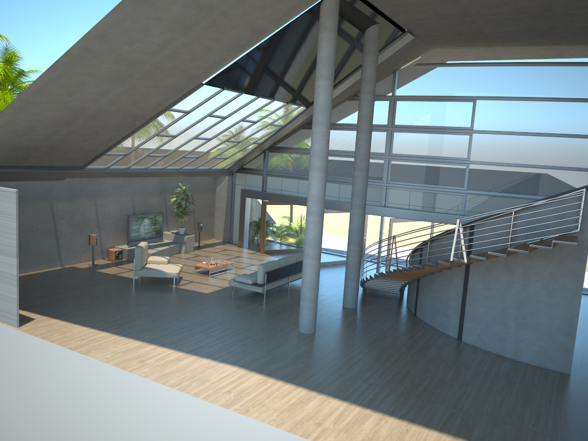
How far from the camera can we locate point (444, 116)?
50.1 ft

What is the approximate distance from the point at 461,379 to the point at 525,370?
1546 millimetres

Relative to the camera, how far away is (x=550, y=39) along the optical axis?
43.0ft

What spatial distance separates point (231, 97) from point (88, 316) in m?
6.29

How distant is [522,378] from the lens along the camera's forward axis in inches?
367

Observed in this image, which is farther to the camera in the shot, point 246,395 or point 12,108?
point 12,108

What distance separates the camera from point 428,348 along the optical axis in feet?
34.4

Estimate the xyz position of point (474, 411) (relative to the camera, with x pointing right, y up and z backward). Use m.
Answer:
(2.81, -2.98, -7.95)

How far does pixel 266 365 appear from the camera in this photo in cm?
915

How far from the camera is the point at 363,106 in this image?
483 inches

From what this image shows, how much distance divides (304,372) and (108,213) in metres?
10.1

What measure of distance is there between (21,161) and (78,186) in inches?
124

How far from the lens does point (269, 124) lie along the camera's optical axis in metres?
16.2

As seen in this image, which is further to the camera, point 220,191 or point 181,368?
point 220,191

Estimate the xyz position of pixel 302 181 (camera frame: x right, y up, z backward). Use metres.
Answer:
(0.32, 1.39, -18.05)

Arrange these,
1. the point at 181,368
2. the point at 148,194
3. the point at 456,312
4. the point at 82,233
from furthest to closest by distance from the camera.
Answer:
1. the point at 148,194
2. the point at 82,233
3. the point at 456,312
4. the point at 181,368

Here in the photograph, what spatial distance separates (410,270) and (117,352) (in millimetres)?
5963

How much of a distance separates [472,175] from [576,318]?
254 inches

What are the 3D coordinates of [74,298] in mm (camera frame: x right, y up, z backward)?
(-5267, -1879, -12210)

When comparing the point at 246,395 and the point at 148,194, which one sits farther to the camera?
the point at 148,194

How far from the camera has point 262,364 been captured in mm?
9161

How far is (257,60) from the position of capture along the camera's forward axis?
11500mm

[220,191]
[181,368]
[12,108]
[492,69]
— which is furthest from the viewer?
[220,191]
